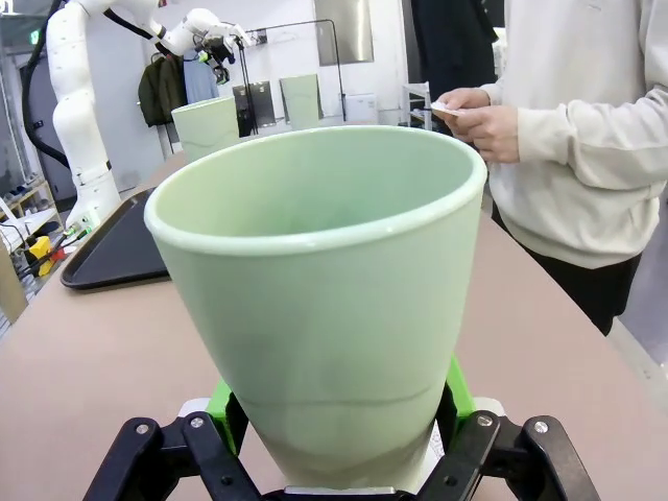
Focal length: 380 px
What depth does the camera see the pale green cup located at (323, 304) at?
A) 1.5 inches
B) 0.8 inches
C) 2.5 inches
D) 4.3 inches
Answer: C) 2.5 inches
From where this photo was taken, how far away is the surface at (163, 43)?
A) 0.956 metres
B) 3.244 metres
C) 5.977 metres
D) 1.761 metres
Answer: A) 0.956 metres
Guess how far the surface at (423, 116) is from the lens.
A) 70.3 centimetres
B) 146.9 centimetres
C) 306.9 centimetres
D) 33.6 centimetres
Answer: C) 306.9 centimetres
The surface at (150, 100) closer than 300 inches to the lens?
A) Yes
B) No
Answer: A) Yes
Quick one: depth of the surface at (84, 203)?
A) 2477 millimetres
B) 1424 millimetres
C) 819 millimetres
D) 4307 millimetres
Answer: C) 819 millimetres
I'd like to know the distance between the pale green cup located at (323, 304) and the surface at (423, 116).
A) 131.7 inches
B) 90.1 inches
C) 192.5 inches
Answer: A) 131.7 inches
